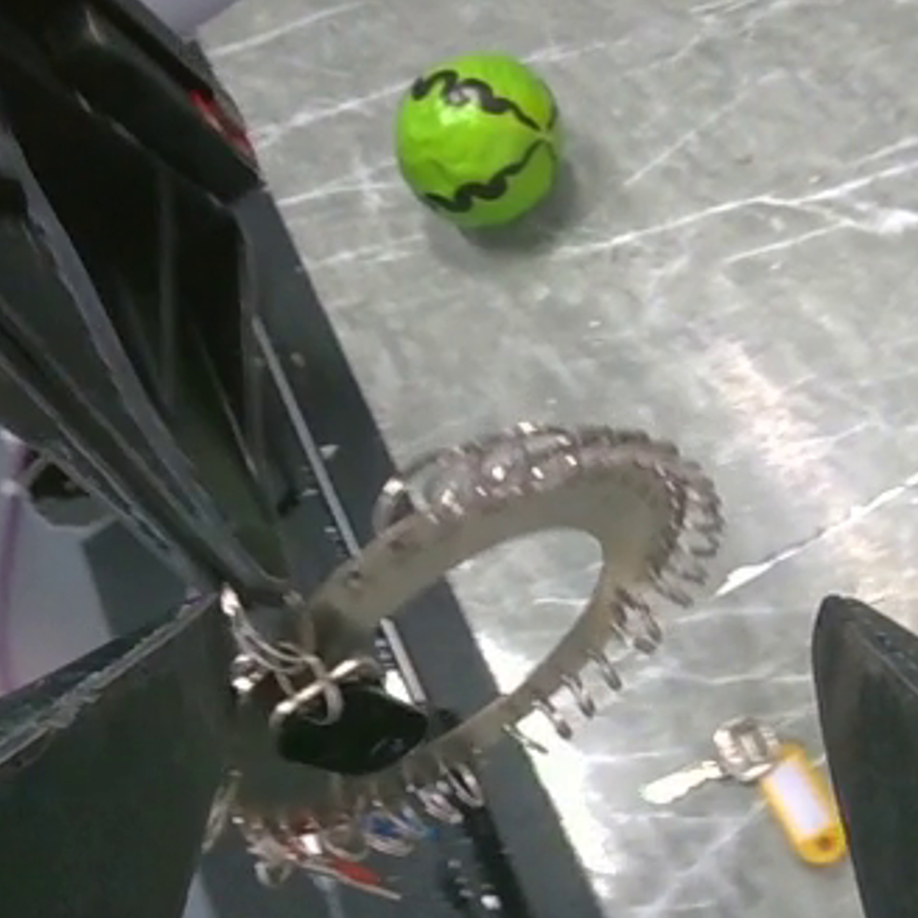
Input: If the yellow tag at pixel 801,799 is towed to the left on screen, is it being pulled toward the black squiggle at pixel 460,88?
A: no
B: yes
Output: B
Input: Suppose the image is a map with north at the bottom. Is the black squiggle north of the yellow tag at pixel 801,799?
A: yes
B: no
Output: B
Input: If the photo is trimmed a little at a time from the bottom, which of the yellow tag at pixel 801,799 or the black squiggle gets cut off first?
A: the yellow tag
B: the black squiggle
Output: A
Input: Gust hitting the yellow tag at pixel 801,799 on its centre-facing side: would it move left or right in the photo?
A: right
B: left
Output: A
